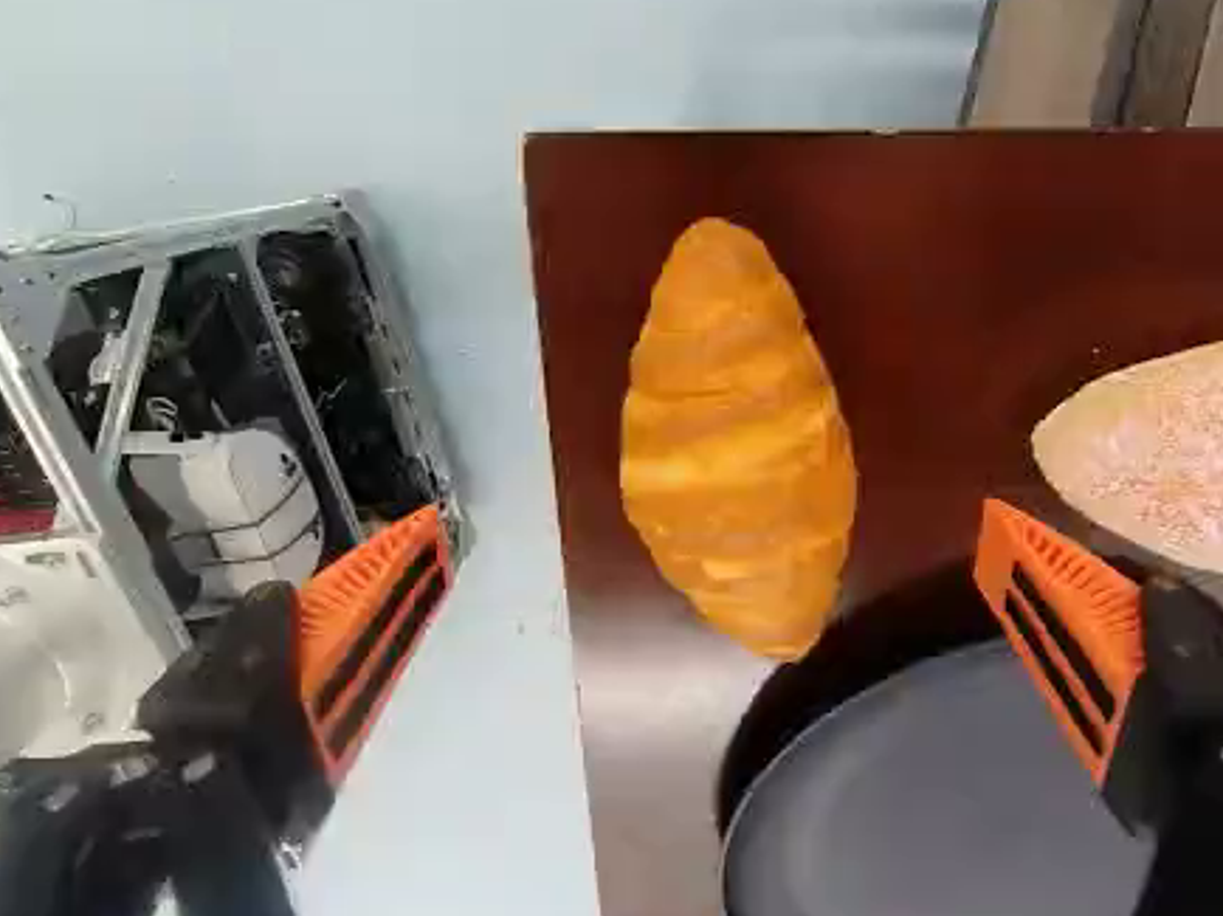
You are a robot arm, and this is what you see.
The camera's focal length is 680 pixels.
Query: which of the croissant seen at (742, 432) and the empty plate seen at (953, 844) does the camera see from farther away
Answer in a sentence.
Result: Seen from the camera, of the croissant seen at (742, 432) and the empty plate seen at (953, 844) the further one is the empty plate.
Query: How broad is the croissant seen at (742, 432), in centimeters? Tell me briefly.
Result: Edge to edge, the croissant seen at (742, 432) spans 6.3 centimeters.
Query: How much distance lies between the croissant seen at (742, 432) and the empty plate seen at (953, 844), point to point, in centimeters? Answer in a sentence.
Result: Between the croissant seen at (742, 432) and the empty plate seen at (953, 844), the distance is 23.6 centimeters.
